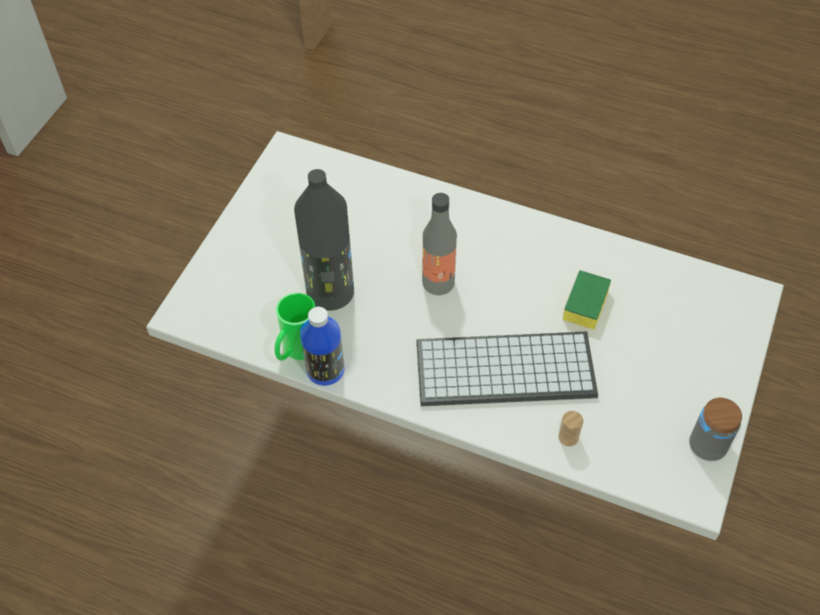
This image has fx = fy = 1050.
The distance between the lens and point (281,391) is 2.64 metres.
The estimated depth of point (315,209) from the camera is 1.68 metres.
The estimated depth of the bottle at pixel (322,348) from the camera is 1.70 metres.
In this photo, of the mug at pixel (291,331) and point (314,494), the more distant one is point (314,494).
The direct distance between the mug at pixel (291,331) and the bottle at pixel (322,348) works out to 0.08 metres.
